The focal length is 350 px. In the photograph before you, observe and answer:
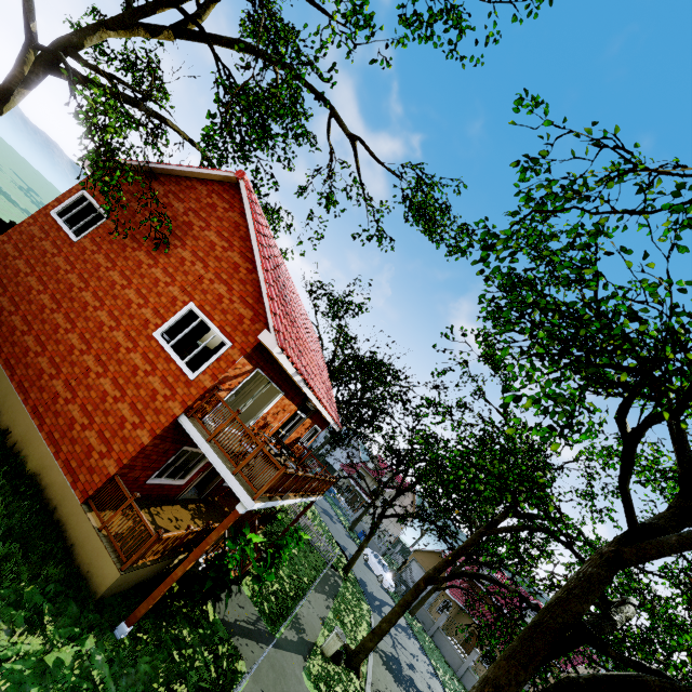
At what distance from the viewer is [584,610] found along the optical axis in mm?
5043

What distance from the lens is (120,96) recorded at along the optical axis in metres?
11.4

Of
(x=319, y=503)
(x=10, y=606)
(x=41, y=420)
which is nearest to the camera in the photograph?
(x=10, y=606)

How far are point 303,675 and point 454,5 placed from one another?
2008 centimetres

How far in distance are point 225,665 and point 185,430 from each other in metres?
6.12

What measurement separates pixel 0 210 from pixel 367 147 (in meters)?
31.0

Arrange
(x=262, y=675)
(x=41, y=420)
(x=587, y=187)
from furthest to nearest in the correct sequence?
(x=262, y=675)
(x=41, y=420)
(x=587, y=187)

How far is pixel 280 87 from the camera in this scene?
9.26 m

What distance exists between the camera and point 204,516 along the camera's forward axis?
12742 mm

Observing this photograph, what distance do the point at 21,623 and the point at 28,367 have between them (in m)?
6.62

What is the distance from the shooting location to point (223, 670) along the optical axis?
355 inches

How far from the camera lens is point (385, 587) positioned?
3198cm

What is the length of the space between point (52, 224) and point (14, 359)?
198 inches

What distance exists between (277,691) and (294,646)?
271cm

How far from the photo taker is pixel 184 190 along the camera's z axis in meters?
11.9

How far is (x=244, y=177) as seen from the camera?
451 inches

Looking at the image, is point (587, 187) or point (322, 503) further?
point (322, 503)

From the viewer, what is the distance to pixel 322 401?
48.9 feet

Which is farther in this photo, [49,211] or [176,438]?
[49,211]

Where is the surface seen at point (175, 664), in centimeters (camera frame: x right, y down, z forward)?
(-390, 730, 793)

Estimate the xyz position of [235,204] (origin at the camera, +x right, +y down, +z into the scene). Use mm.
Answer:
(-3666, -4668, 11445)

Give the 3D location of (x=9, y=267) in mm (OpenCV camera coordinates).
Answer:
(-11111, -2586, 11414)

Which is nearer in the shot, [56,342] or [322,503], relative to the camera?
[56,342]
